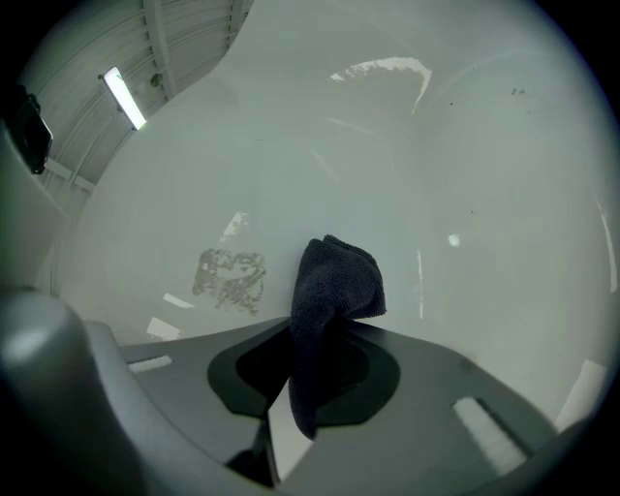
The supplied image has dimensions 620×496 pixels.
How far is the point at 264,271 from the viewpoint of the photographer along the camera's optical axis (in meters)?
0.117

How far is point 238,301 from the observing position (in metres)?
0.107

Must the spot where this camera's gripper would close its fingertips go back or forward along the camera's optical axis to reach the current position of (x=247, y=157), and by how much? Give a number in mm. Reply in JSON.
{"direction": "forward", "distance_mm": 28}

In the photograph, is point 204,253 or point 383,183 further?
point 383,183

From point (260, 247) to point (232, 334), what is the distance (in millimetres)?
72

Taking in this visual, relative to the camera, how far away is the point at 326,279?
0.085 m

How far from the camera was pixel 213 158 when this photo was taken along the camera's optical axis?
126 mm

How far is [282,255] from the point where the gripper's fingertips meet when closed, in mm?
50

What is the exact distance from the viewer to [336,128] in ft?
0.534

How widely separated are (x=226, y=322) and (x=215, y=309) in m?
0.013

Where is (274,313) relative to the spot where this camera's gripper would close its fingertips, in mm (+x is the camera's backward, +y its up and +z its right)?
(-4, -2, -21)

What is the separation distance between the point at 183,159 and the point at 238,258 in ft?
0.432

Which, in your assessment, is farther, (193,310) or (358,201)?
(358,201)

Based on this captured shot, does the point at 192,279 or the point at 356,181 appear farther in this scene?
the point at 356,181

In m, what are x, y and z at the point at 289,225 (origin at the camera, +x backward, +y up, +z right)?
(-0.129, 0.017, -0.018)

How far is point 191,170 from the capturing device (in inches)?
4.66

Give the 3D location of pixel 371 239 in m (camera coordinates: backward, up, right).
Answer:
(-0.135, 0.005, 0.060)

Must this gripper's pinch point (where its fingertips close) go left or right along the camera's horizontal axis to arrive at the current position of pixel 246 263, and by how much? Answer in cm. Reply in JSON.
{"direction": "left", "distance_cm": 4.5}

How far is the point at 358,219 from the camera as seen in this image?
139 mm

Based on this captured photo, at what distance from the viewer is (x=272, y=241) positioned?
12.3 cm

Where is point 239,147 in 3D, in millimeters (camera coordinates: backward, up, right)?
(-135, 106, -77)

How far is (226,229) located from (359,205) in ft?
0.423

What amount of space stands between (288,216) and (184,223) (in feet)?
0.318

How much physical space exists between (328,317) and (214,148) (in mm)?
195

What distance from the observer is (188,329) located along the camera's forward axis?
92 millimetres
